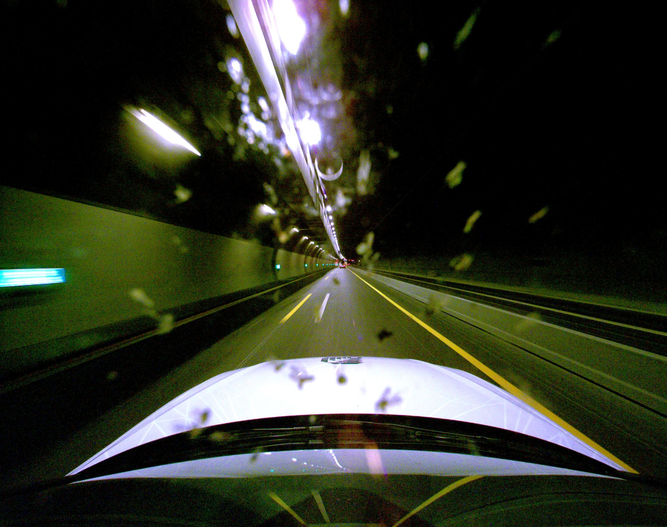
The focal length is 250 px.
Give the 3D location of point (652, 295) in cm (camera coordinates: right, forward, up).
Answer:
(1044, 830, -109)

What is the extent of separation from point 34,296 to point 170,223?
4.35 meters

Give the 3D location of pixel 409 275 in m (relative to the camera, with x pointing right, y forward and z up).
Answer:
(8.34, 29.13, -1.55)

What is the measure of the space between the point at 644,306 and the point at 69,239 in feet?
51.1

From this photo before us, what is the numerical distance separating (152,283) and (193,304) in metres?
1.58

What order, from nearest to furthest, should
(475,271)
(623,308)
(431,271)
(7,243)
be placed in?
(7,243), (623,308), (475,271), (431,271)

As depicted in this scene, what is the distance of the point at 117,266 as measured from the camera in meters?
7.00

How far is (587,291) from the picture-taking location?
34.4ft

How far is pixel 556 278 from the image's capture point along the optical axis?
12.1 m

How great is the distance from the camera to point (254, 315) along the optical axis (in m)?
7.48

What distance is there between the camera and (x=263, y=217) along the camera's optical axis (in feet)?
54.5

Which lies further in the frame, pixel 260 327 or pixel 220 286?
pixel 220 286

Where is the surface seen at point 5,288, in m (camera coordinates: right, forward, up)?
(-6.19, 4.65, -0.49)

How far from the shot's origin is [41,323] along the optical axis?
5.06 m

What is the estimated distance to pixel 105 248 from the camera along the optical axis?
21.8ft

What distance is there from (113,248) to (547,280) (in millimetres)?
17717

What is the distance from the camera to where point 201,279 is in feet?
36.6

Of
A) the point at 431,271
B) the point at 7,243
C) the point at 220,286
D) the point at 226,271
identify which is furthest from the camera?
the point at 431,271

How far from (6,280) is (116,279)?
2303 millimetres

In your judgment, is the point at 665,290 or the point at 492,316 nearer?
the point at 492,316

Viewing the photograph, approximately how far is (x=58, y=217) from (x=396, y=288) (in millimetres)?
13005

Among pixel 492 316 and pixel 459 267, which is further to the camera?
pixel 459 267

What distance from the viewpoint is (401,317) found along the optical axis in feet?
22.6
